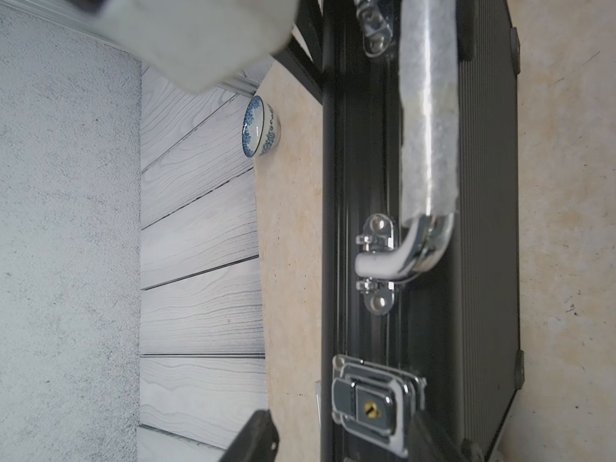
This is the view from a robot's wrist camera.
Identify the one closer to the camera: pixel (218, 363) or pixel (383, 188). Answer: Pixel (383, 188)
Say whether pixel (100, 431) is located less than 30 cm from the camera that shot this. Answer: No
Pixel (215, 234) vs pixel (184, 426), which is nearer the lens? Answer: Pixel (184, 426)
